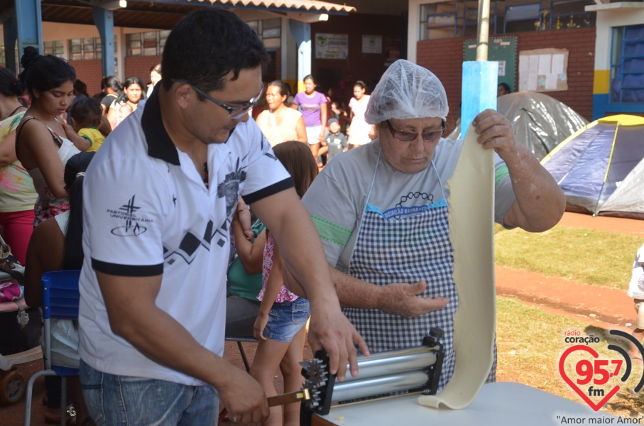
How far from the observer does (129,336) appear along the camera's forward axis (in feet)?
5.07

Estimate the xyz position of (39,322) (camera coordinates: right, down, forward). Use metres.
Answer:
(-1.74, 0.67, 4.27)

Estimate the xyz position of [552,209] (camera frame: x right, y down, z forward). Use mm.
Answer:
(703, -12, 2125)

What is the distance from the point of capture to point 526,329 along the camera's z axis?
5.21 meters

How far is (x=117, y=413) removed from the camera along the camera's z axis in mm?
1752

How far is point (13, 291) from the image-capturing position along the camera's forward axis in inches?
149

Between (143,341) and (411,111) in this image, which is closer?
(143,341)

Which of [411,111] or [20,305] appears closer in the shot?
[411,111]

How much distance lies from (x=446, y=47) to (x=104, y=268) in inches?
595

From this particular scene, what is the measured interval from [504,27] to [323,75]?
639 cm

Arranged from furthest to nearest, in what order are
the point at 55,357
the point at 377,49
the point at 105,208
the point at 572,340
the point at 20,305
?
1. the point at 377,49
2. the point at 572,340
3. the point at 20,305
4. the point at 55,357
5. the point at 105,208

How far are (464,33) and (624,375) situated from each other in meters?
12.4

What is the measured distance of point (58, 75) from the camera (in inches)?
145

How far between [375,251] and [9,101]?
3.23 metres

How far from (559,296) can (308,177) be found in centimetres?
365

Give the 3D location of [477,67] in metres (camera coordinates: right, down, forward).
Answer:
(2.22, -2.09, 9.94)

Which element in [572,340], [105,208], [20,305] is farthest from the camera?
[572,340]

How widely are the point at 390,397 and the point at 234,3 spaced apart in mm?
11688

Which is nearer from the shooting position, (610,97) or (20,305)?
(20,305)

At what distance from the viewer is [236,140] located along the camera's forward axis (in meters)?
1.83

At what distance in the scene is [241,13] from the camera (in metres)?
18.6

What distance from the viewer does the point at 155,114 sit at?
1.65m

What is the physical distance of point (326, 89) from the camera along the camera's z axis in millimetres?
19467
